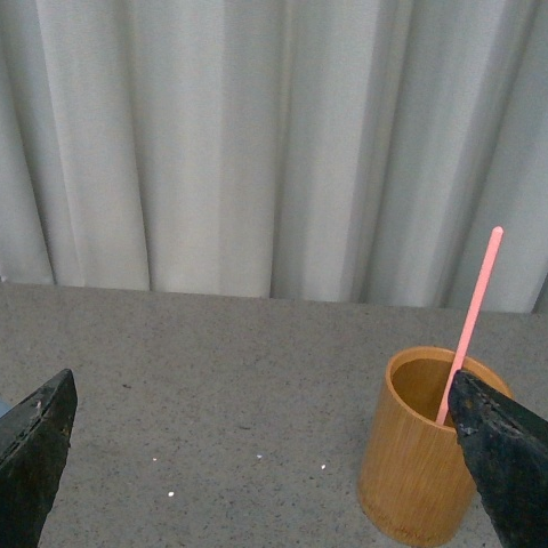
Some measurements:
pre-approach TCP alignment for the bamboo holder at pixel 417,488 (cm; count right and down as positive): (12.9, 20.7)
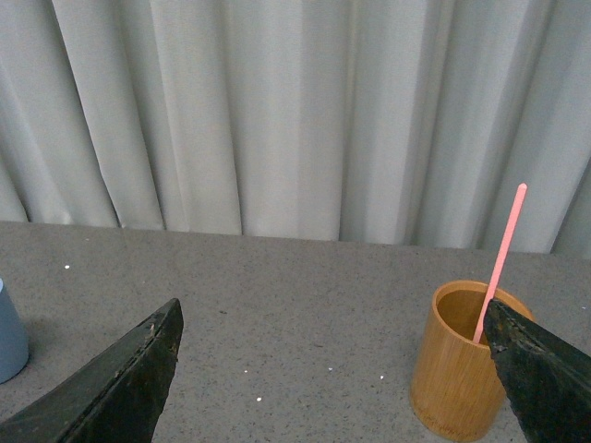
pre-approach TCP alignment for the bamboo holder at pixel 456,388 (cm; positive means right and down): (12.6, 20.1)
